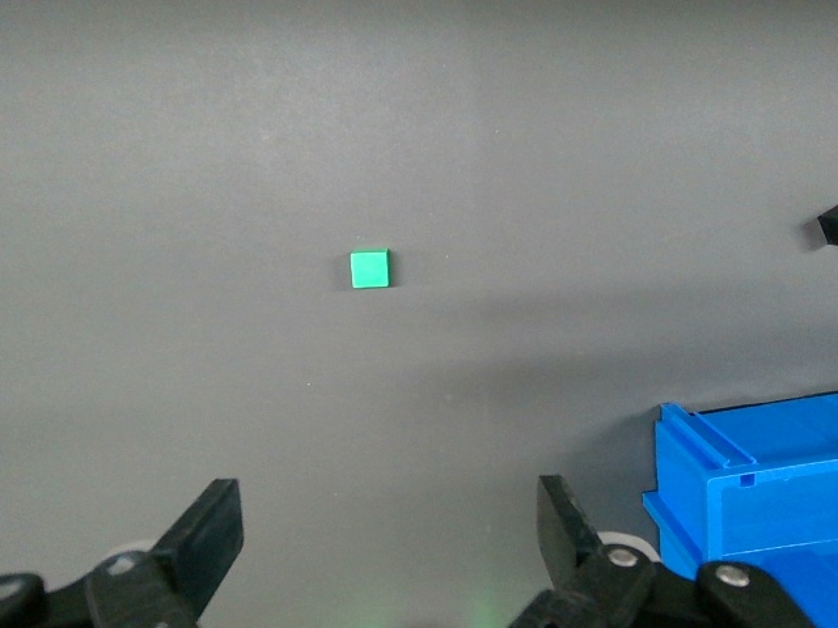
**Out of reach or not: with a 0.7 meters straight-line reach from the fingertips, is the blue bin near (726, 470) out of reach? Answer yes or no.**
No.

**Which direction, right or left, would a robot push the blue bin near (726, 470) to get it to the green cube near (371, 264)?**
Left.

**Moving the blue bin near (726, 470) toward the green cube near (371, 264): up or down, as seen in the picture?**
Up.

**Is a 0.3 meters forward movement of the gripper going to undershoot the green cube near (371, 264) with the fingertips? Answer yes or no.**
Yes.

